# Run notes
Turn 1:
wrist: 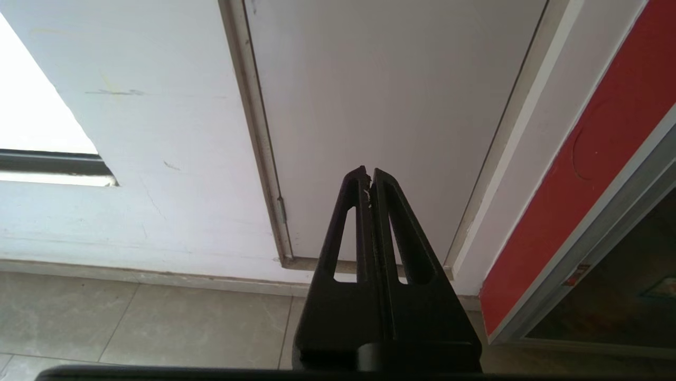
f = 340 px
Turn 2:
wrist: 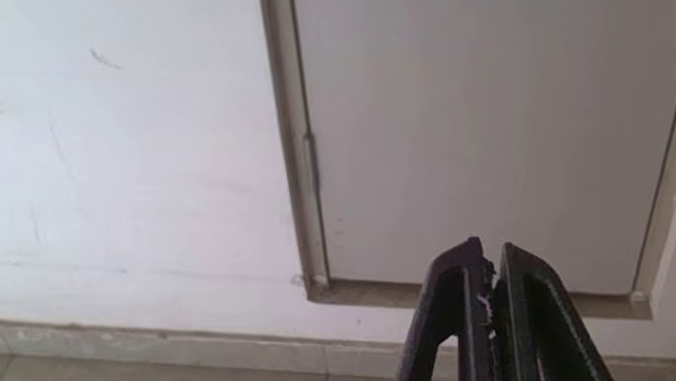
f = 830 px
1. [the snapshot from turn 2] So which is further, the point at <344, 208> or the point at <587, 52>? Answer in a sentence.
It's the point at <344, 208>.
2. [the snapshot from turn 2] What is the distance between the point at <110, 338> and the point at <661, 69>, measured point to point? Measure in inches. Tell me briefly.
About 39.5 inches.
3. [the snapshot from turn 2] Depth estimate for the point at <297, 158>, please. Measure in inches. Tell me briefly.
Around 47.7 inches.
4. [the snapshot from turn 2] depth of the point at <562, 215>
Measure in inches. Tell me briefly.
Maybe 47.4 inches.
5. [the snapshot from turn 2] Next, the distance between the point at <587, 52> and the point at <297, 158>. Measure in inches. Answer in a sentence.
They're about 16.7 inches apart.
